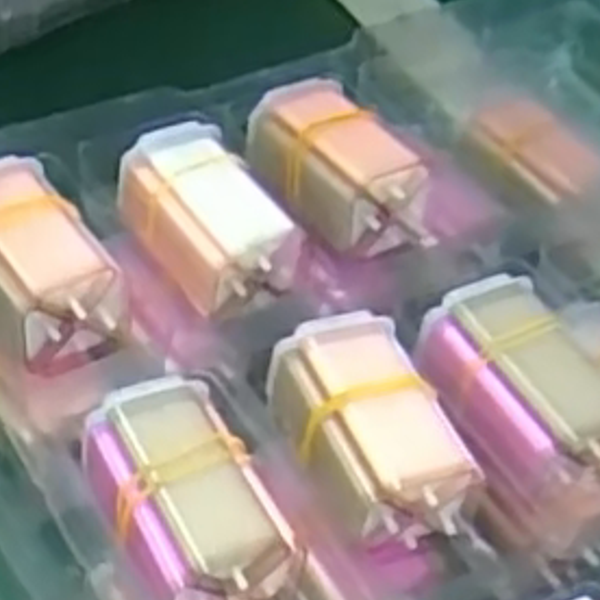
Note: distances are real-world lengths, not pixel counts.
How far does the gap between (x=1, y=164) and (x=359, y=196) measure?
0.355ft

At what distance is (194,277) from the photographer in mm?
382

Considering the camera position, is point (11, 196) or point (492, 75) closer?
point (11, 196)

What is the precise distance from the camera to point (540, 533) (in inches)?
13.74

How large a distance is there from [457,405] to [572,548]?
0.161ft

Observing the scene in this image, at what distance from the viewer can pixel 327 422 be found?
0.334 metres

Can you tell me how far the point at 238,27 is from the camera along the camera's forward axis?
2.047 ft

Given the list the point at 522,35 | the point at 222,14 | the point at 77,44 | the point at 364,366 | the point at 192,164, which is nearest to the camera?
the point at 364,366

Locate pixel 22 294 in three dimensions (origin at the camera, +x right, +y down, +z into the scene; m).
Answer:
(-0.076, -0.002, 0.349)

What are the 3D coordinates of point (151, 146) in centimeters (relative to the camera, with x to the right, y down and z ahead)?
(-4.6, -4.7, 39.8)

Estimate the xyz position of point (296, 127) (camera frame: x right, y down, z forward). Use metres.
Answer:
(-0.001, -0.054, 0.415)

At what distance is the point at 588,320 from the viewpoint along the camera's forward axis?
41.6 cm

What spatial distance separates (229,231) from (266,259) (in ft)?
0.046

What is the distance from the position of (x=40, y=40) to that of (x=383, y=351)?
0.265 meters

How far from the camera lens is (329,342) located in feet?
1.148

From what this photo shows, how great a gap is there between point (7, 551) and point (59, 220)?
9.4cm

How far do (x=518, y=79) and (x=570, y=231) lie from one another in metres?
0.092

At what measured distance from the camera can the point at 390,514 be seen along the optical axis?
0.326 metres

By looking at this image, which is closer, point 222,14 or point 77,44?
point 77,44

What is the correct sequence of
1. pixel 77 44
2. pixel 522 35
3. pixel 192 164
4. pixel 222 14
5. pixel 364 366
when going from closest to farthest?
pixel 364 366, pixel 192 164, pixel 522 35, pixel 77 44, pixel 222 14

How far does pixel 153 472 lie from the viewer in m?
0.309

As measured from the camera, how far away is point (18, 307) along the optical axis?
0.352 meters
